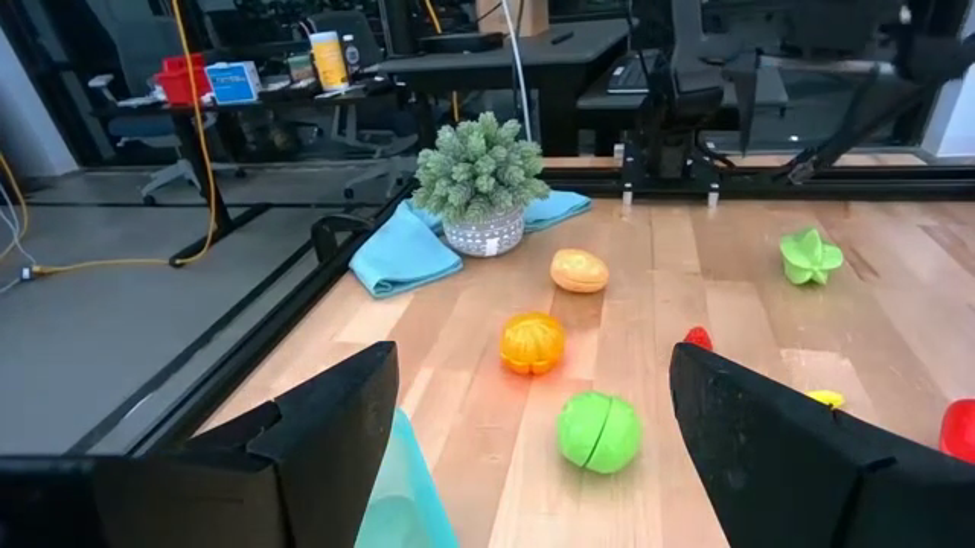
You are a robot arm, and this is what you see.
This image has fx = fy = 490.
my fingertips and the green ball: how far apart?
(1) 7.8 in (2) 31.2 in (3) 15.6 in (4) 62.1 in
(1) 7.8 in

